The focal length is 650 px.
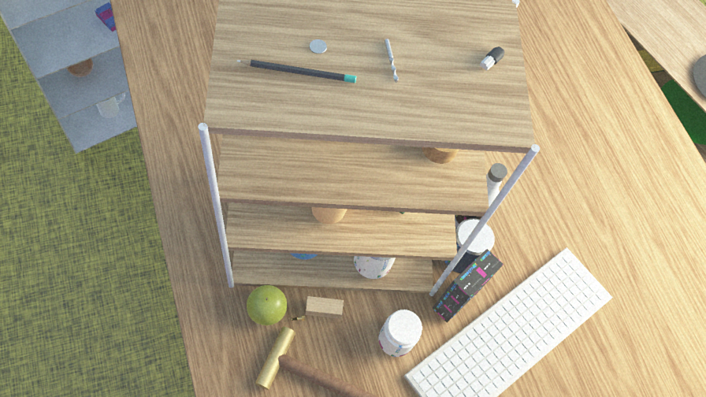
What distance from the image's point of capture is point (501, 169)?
3.722 ft

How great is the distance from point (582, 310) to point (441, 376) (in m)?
0.316

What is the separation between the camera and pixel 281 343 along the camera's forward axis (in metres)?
1.165

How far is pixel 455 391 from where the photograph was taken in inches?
46.11

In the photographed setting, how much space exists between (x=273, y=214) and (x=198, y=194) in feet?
0.916

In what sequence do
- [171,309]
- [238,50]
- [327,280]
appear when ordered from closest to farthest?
[238,50] < [327,280] < [171,309]

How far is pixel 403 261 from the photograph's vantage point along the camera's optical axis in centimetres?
127.4

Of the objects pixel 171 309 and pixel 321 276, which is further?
pixel 171 309

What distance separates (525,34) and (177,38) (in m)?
0.822

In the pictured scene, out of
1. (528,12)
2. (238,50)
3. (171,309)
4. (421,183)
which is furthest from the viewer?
(171,309)

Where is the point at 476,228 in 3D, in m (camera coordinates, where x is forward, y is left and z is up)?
(0.974, -0.184, -0.045)

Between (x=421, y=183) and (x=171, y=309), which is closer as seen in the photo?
(x=421, y=183)

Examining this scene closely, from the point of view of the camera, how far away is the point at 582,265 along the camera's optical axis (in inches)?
51.73

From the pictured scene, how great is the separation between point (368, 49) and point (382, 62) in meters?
0.026

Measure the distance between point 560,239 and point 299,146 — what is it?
669mm

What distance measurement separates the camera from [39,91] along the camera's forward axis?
2.338m

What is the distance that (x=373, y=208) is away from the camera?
3.013ft

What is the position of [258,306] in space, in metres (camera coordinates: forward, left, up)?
(1.152, 0.166, -0.191)

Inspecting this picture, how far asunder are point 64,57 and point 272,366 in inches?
49.42

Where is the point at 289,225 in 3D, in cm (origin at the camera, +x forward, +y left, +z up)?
(108.3, 10.5, -4.5)

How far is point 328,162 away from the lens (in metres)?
0.935

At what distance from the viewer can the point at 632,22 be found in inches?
72.39
